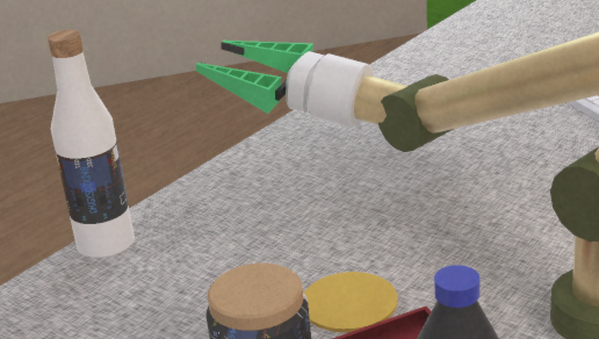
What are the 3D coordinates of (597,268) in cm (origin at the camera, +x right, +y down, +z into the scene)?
(25.0, 8.3, 84.2)

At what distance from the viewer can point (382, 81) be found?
113.1 centimetres

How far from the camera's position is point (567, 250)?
39.44 inches

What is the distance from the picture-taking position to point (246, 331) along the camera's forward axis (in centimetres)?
79.0

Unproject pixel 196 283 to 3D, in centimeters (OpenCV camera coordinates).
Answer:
(-10.0, 11.2, 100.8)

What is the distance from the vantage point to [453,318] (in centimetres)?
66.4

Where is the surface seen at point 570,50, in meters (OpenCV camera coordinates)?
(0.225, -0.099, 0.833)

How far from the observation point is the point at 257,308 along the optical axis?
79.0 cm

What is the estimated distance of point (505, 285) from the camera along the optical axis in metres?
0.959

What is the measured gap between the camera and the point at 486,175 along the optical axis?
114.8 cm

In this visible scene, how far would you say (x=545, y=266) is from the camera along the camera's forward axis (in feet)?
3.216

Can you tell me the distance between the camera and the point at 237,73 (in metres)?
1.168

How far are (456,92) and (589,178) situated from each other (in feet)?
0.773
